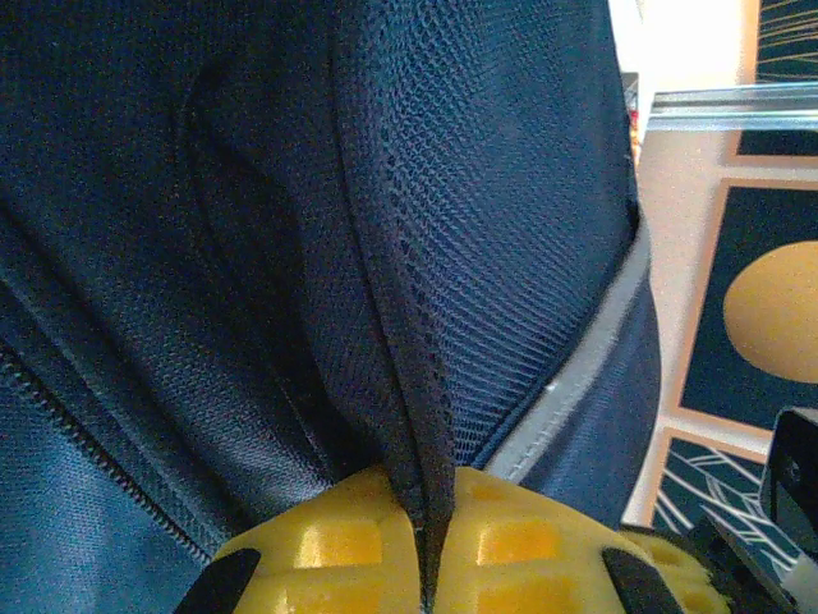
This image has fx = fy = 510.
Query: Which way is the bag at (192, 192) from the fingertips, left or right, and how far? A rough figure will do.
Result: 40 mm left.
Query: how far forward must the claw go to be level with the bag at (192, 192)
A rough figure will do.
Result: Roughly 22 mm.
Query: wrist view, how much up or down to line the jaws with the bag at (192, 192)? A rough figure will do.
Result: 51 mm up.
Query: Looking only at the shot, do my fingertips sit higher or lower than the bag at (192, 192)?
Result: Lower.
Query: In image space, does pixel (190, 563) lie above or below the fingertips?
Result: Below.
